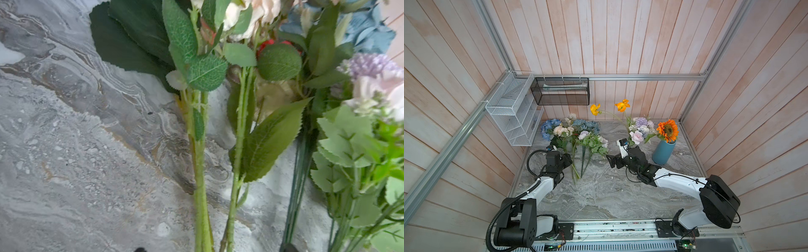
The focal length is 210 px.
Figure out whether the pale green stems near (202, 203) or pixel (29, 6) is nearer the camera. Answer: the pale green stems near (202, 203)
How far are the pale green stems near (202, 203) and pixel (236, 151) from each other? Answer: approximately 5.4 cm
Pixel (344, 107) and pixel (268, 92): which is further from the camera? Answer: pixel (268, 92)
Depth estimate for pixel (147, 36), please. Answer: approximately 21.1 cm
